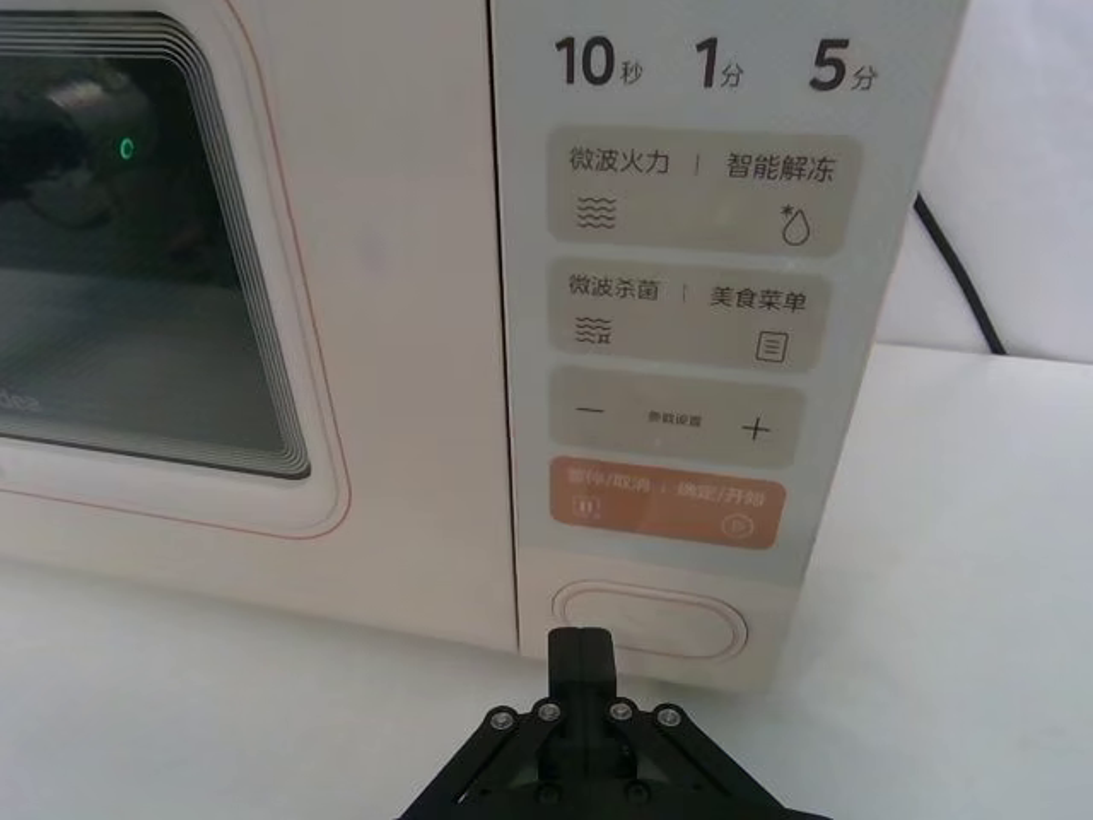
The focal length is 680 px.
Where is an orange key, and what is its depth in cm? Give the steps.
Pixel: (663, 501)
Edges: (551, 489), (781, 517)
Apparent size = sqrt((781 - 551)^2 + (517 - 489)^2) = 232 px
Physical size ≈ 5.8 cm
Depth = focal length * physical size / apparent size = 680 * 5.8 / 232 = 17.0 cm
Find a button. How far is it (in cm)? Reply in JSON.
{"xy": [649, 620], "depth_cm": 19.5}
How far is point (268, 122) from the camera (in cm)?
13.9
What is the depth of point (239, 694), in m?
0.226
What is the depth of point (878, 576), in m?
0.268
